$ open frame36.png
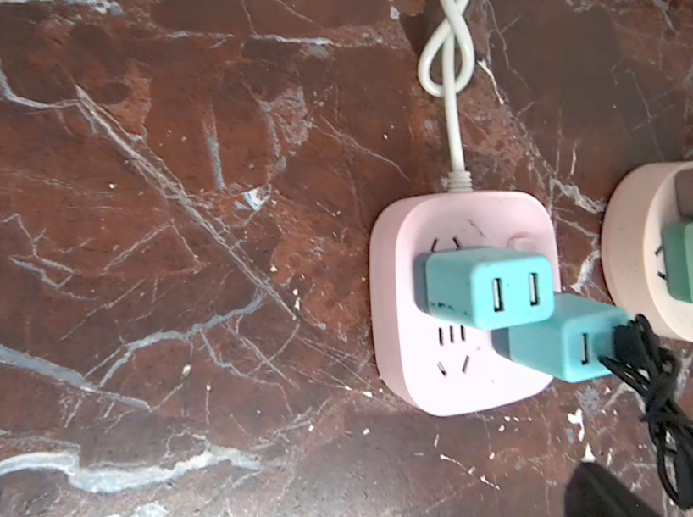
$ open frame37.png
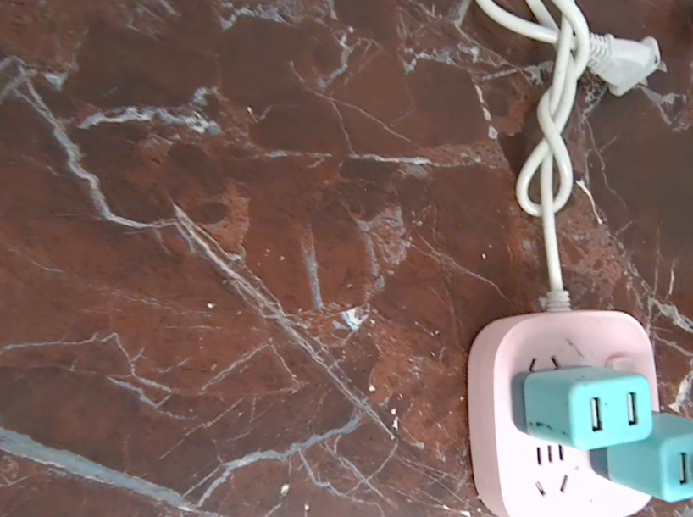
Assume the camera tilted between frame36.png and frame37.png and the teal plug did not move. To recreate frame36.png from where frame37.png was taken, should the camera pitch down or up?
down
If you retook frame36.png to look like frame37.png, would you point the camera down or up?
up
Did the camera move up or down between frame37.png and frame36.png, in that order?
down
